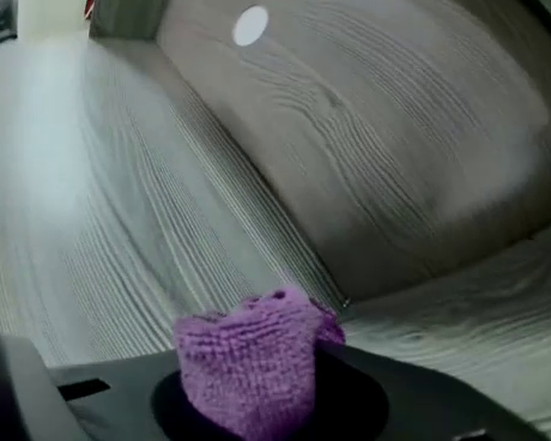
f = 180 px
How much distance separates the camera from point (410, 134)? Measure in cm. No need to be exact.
12 cm
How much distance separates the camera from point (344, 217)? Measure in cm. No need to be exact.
17 cm
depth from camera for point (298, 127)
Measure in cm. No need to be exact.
17 cm
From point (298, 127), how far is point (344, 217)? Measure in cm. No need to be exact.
10 cm
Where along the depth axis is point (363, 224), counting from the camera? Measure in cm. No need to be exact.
16 cm
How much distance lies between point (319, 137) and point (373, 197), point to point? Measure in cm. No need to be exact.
7 cm
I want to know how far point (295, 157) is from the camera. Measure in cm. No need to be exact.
18 cm
